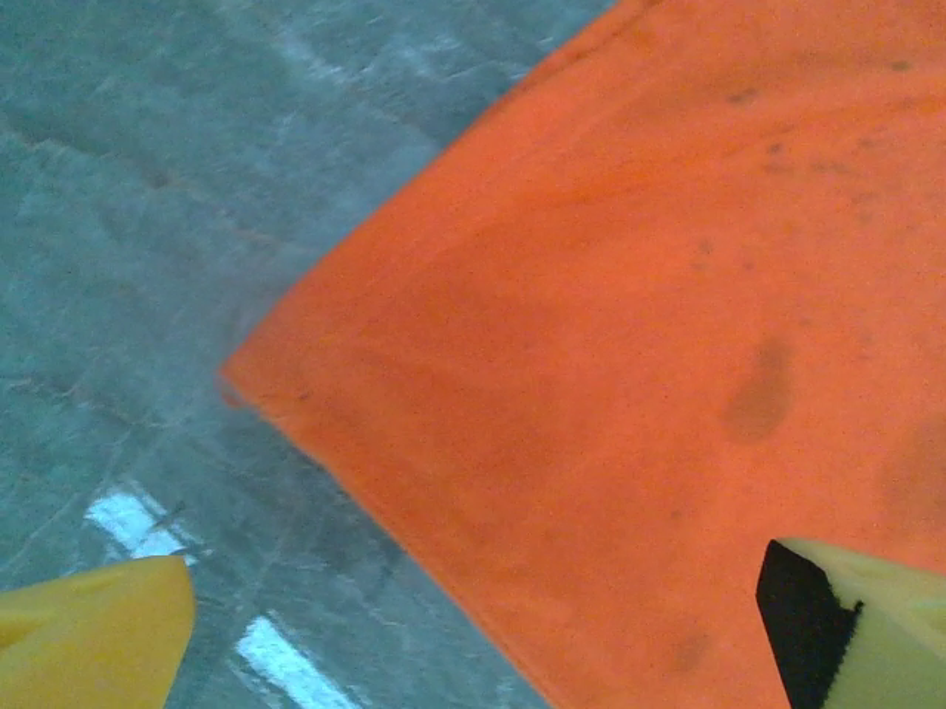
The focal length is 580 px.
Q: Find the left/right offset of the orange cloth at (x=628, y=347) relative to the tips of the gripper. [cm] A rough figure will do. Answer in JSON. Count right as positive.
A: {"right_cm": 4}
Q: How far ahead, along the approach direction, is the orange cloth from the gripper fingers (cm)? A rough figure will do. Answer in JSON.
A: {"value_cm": 8}
